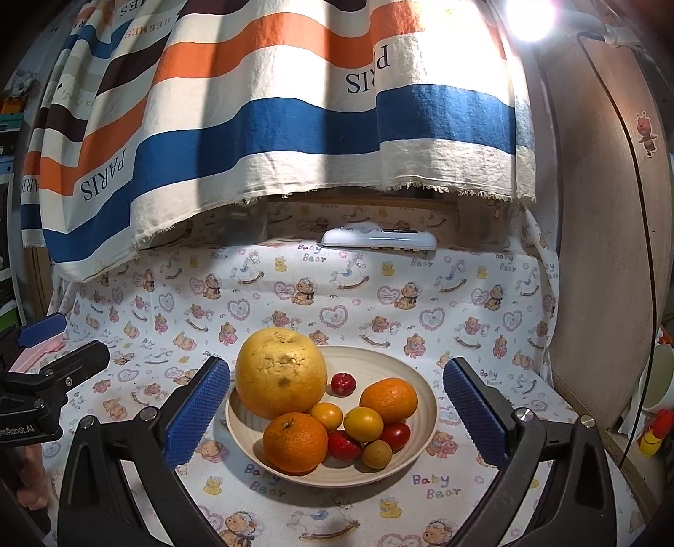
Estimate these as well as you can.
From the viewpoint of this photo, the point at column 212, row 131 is 25.2 centimeters away.
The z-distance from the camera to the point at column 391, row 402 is 19.0 centimeters.
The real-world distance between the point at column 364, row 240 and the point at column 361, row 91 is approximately 22.3 centimeters.
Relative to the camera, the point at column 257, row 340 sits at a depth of 21.5 centimeters.
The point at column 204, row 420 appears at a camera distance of 7.4 centimeters.
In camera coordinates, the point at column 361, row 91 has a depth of 29.2 centimeters.
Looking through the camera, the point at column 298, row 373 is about 19.8 centimeters away.
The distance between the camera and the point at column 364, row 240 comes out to 30.3 centimeters.
